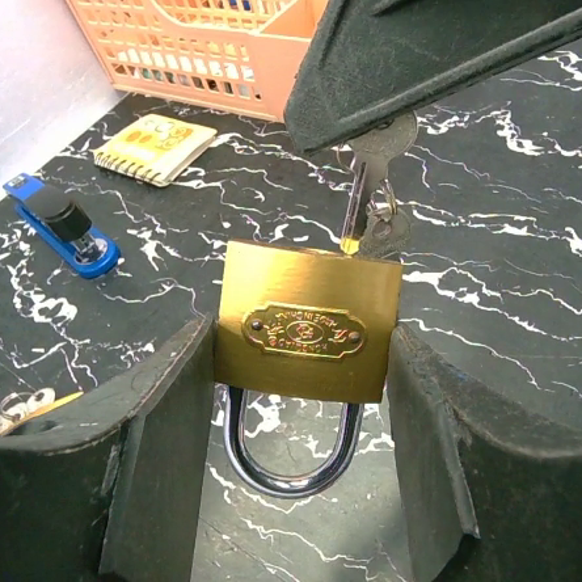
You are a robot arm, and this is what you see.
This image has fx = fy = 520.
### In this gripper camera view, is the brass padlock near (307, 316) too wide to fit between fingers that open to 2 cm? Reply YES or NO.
YES

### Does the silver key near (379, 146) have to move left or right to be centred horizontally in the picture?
Left

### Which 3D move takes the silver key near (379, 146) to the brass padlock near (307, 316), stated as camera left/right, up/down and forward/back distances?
Left 1.9 cm, then down 4.4 cm, then forward 0.1 cm

